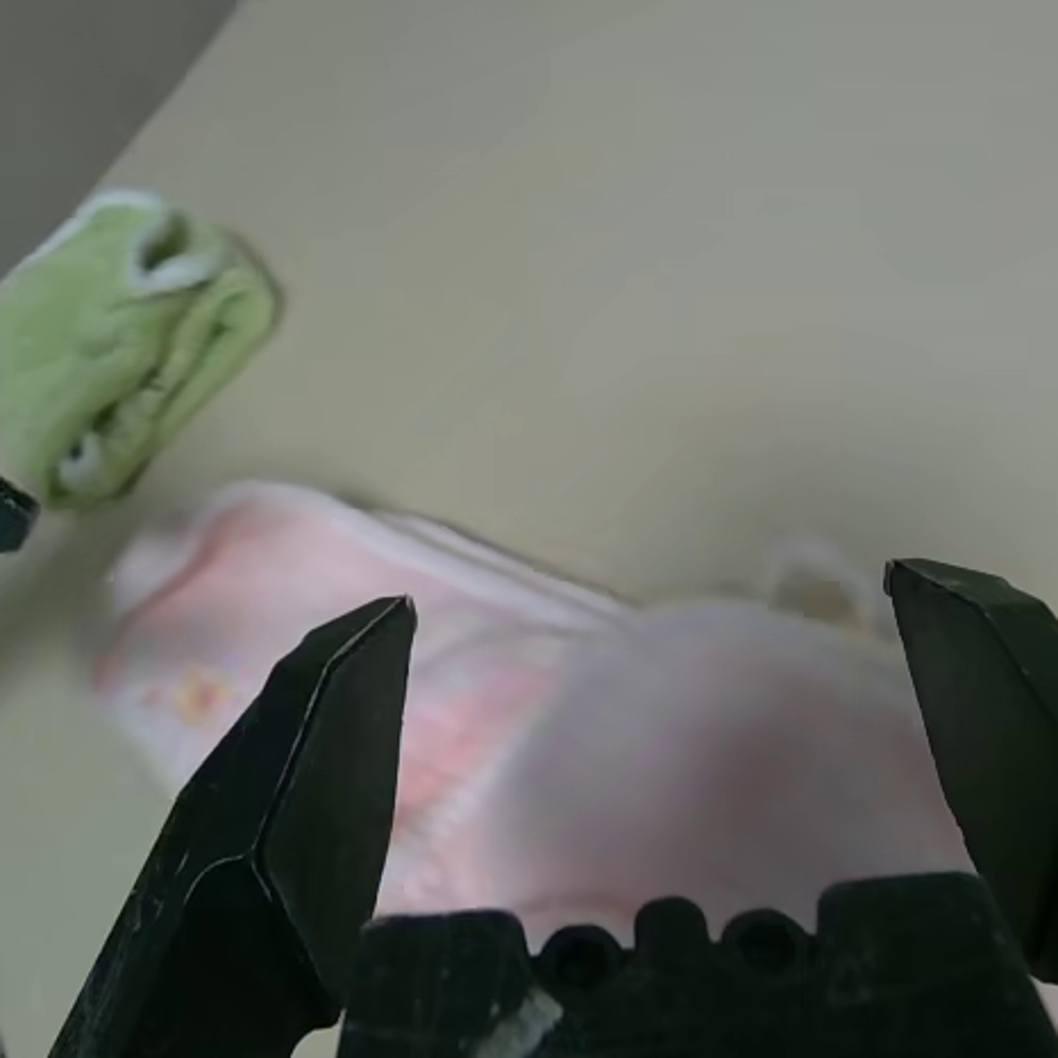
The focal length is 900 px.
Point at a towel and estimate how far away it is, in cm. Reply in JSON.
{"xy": [137, 307], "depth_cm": 41.4}
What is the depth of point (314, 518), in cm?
32.4
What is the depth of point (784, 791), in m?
0.21
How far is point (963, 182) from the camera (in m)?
0.28
